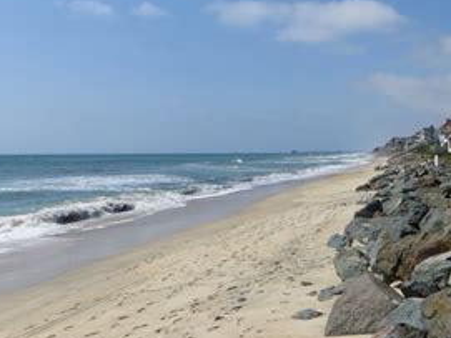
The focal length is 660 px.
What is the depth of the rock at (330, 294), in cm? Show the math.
Edges: (317, 297), (342, 289)
Actual size ≈ 30.2 cm
Apparent size = √((342 - 317)² + (297 - 289)²) = 26 px
Distance from the camera = focal length × actual size / apparent size = 660 × 30.2 / 26 = 766.6 cm
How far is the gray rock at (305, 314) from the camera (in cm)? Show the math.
Edges: (291, 316), (322, 312)
Actual size ≈ 31.7 cm
Apparent size = √((322 - 291)² + (316 - 312)²) = 31 px
Distance from the camera = focal length × actual size / apparent size = 660 × 31.7 / 31 = 674.9 cm
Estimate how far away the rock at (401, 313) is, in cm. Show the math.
Edges: (382, 322), (424, 322)
Actual size ≈ 32.3 cm
Apparent size = 424 - 382 = 42 px
Distance from the camera = focal length × actual size / apparent size = 660 × 32.3 / 42 = 507.6 cm
